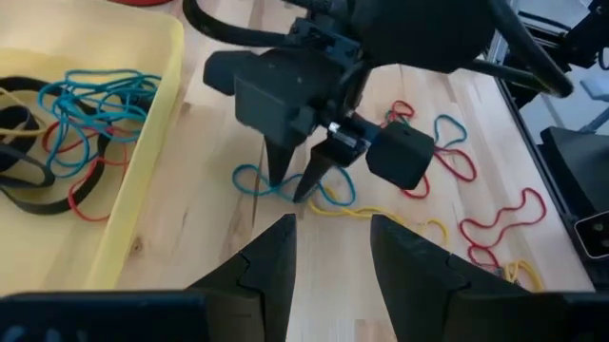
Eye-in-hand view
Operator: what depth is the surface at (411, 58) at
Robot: Looks like 15cm.
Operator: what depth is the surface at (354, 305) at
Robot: Looks like 25cm.
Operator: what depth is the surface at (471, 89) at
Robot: Looks like 47cm.
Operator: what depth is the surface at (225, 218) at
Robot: Looks like 26cm.
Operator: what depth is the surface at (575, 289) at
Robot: Looks like 32cm.
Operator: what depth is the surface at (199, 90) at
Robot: Looks like 33cm.
